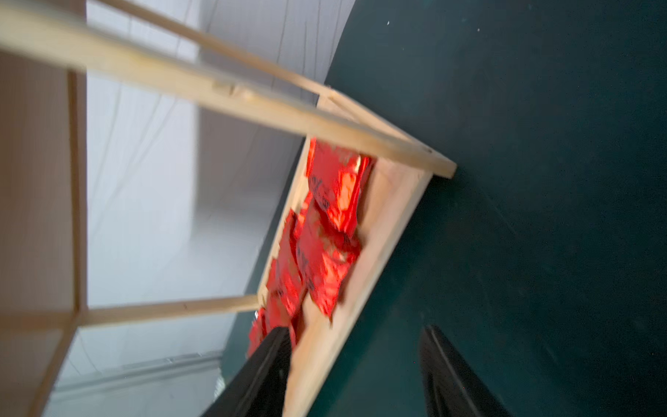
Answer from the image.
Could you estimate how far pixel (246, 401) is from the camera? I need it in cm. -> Depth: 6.8 cm.
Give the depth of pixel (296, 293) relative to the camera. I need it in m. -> The depth is 0.230 m.
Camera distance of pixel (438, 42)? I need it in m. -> Looks like 0.169 m.
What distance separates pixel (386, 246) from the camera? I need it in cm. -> I'd estimate 15.7 cm.
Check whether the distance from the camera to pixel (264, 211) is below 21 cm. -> No.
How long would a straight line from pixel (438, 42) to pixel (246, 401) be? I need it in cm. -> Best guess: 21.1 cm.
